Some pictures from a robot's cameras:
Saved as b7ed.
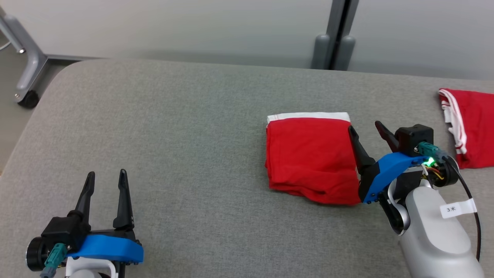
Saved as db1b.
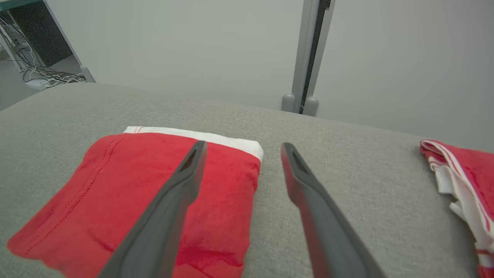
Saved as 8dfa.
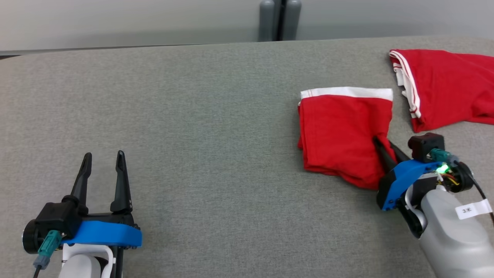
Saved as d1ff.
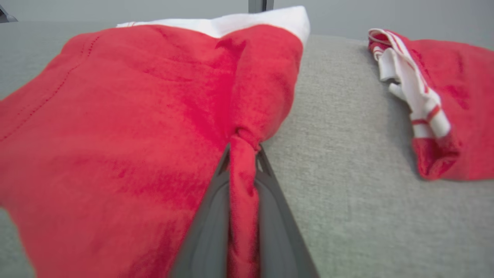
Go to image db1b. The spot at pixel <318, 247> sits 0.061 metres from the camera.
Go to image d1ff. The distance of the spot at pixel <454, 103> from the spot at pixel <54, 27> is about 0.461 metres.
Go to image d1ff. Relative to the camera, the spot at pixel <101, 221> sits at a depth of 0.090 metres.
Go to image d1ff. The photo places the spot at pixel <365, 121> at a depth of 0.140 metres.
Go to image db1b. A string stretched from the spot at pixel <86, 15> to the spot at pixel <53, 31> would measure 1.480 metres.
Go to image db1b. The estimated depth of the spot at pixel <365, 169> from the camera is 0.220 metres.
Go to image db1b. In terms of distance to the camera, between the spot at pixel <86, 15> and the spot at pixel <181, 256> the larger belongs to the spot at pixel <86, 15>.
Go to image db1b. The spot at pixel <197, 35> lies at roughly 0.565 metres from the camera.
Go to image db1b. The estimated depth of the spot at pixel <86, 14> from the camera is 0.663 metres.
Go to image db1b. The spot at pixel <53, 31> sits 1.550 metres from the camera.
